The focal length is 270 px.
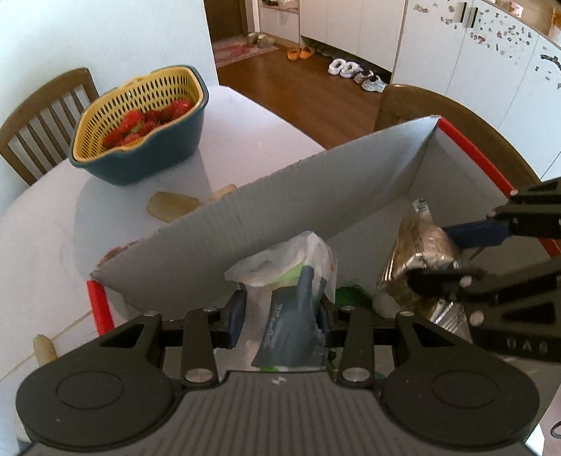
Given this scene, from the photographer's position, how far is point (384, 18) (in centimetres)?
125.5

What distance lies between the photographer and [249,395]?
5.2 cm

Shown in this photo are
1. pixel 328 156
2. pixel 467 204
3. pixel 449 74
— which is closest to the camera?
pixel 328 156

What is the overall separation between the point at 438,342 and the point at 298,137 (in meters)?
0.298

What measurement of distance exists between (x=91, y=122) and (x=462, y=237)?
430 mm

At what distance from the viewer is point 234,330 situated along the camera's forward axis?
9.8 centimetres

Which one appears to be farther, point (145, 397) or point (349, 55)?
point (349, 55)

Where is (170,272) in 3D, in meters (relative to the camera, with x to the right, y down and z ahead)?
(-0.067, 0.027, 0.150)

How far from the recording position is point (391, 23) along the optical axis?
1.246m

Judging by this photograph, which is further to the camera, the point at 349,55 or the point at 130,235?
the point at 349,55

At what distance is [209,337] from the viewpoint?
7.7 centimetres

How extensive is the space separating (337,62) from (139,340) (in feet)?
7.368

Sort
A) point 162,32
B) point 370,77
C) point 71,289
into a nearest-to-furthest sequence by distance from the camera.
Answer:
point 71,289 → point 162,32 → point 370,77

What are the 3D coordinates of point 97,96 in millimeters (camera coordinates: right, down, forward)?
(-655, -478, 705)

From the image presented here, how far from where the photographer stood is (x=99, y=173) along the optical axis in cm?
23.8

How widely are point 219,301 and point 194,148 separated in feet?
0.617

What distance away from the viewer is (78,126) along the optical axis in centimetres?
25.1

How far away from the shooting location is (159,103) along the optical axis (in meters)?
0.328

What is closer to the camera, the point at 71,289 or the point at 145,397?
the point at 145,397

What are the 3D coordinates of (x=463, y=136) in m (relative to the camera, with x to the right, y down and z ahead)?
(0.145, -0.073, 0.166)

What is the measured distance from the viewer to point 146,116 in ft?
1.006

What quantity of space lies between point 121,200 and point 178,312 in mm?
176

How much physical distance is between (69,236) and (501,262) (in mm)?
459
